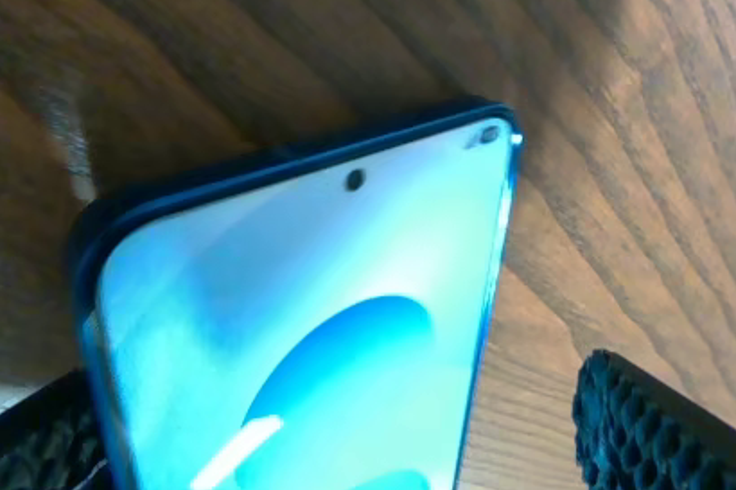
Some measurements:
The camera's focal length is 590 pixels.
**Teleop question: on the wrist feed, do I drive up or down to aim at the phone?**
Up, in its own frame.

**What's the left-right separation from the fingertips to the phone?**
Just about 0.010 m left.

